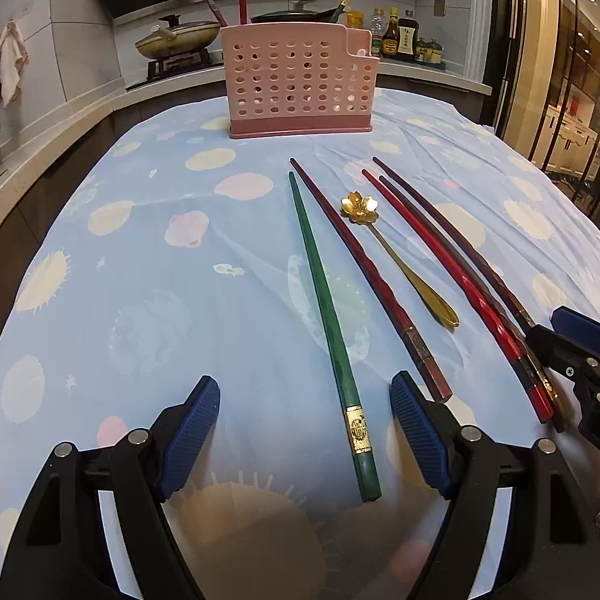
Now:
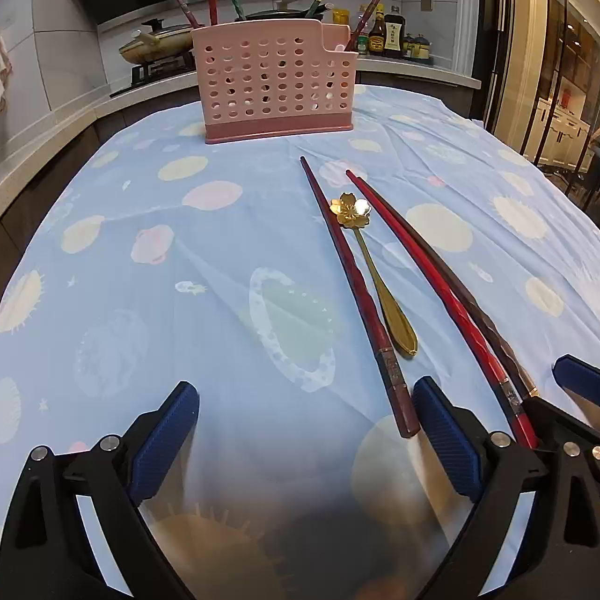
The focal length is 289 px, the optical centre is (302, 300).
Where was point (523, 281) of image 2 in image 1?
[530, 277]
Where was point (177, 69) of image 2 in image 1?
[192, 65]
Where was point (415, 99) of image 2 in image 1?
[429, 104]
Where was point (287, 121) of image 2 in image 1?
[310, 120]
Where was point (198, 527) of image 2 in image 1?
[240, 495]
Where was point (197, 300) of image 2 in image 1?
[237, 280]
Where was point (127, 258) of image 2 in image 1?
[160, 241]
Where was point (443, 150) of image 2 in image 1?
[457, 154]
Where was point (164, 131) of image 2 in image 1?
[186, 124]
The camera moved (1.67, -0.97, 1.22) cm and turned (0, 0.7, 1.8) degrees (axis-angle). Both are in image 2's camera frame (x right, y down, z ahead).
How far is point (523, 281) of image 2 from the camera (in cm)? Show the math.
In image 1: (530, 277)
Lens distortion: too large to triangulate
Depth by eye ≈ 15.3 cm
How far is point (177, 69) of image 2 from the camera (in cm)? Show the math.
In image 1: (192, 65)
Lens distortion: too large to triangulate
Depth by eye ≈ 66.6 cm
